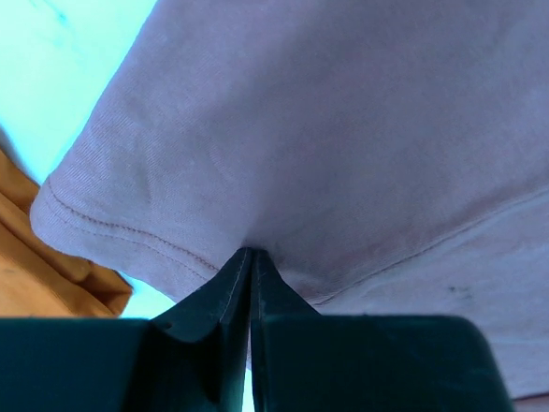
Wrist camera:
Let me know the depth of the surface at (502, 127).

11 centimetres

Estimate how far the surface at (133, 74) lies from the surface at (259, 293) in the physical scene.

7 centimetres

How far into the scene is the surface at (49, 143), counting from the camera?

14 centimetres

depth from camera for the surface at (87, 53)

11 centimetres

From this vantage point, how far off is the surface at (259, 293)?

10 centimetres

